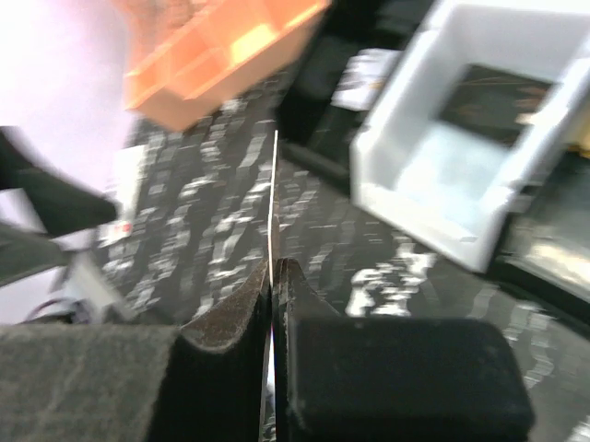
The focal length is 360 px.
**How far should the jaws open to grab the dark card? Answer in inches. Tell me briefly.**
Probably around 2.7 inches.

**Report the point-to-point distance between the dark card near (x=492, y=103) and the black tray near (x=318, y=129). Answer in inches. Answer in a sentence.**
I'd say 7.1 inches.

**Estimate the camera's range to the dark card. Answer in inches. Tell me briefly.**
Depth: 12.0 inches.

**camera to the black tray near (x=318, y=129) distance pls
Answer in inches. Tell me briefly.**
Around 16.4 inches.

